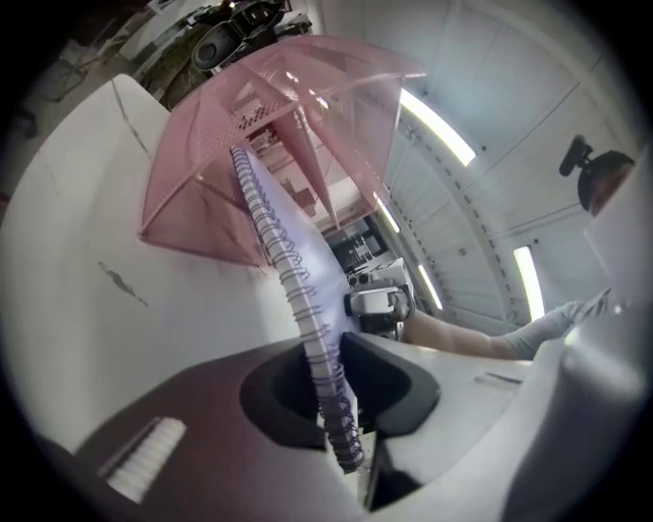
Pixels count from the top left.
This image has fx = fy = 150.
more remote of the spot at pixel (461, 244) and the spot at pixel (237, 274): The spot at pixel (461, 244)
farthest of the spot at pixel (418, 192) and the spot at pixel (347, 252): The spot at pixel (347, 252)
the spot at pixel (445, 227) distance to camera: 2.51 m
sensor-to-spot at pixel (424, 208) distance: 2.82 m
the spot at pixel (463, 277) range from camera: 2.52 m
